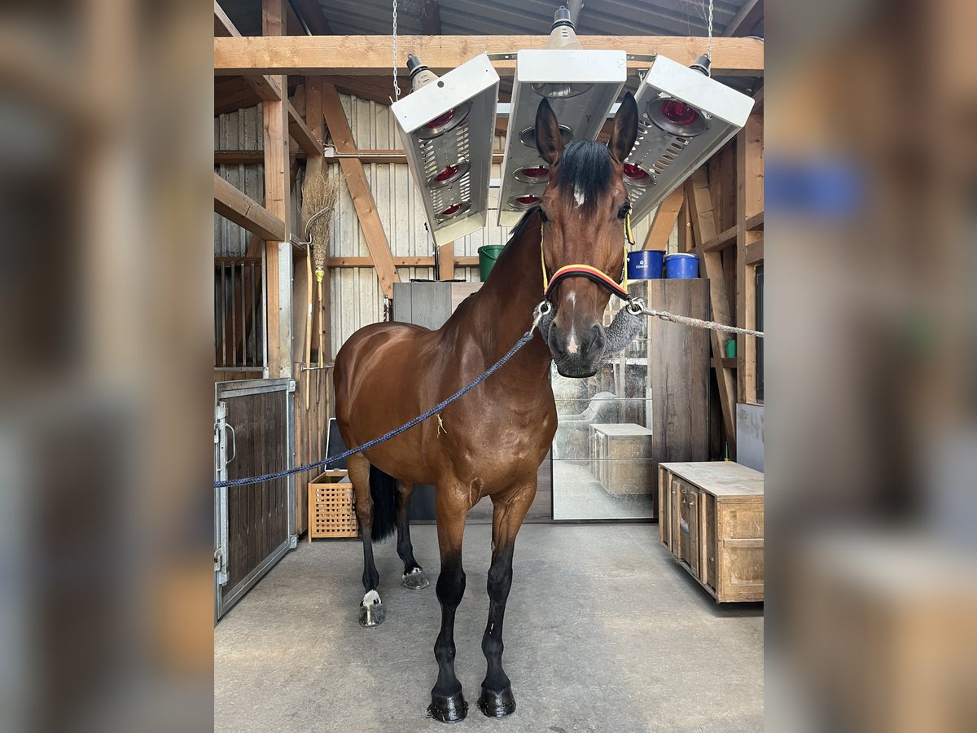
the bay horse at x=489, y=410 longest dimension = 2.08 meters
distance camera to the wooden crate at x=714, y=524 = 2.67 meters
farther item, the wooden rafter at x=456, y=50 vs the bay horse at x=489, y=410 = The wooden rafter
width across the bay horse at x=489, y=410 = 0.71 meters
the wicker basket at x=331, y=506 distance to camera = 3.67 meters
the wooden crate at x=714, y=524 to the wooden rafter at x=456, y=50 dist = 2.18 meters
